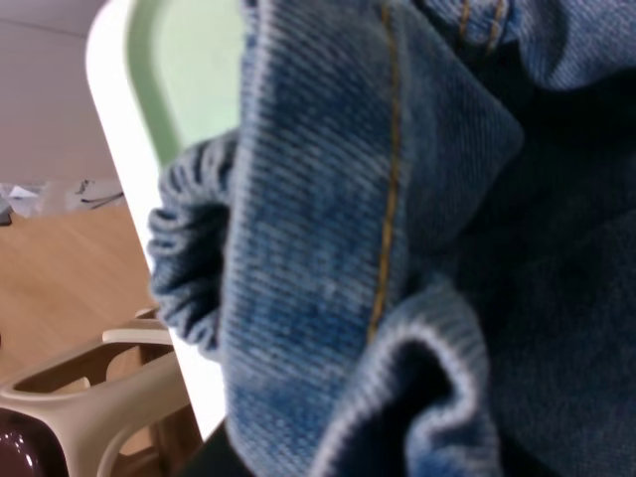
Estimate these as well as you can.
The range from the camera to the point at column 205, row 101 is 243mm.
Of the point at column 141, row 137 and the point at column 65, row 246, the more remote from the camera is the point at column 65, row 246.
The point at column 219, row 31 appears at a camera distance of 236mm.
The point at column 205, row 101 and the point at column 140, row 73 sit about 37mm from each other.
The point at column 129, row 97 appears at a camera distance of 262mm.
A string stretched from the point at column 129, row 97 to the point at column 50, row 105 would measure 113mm.
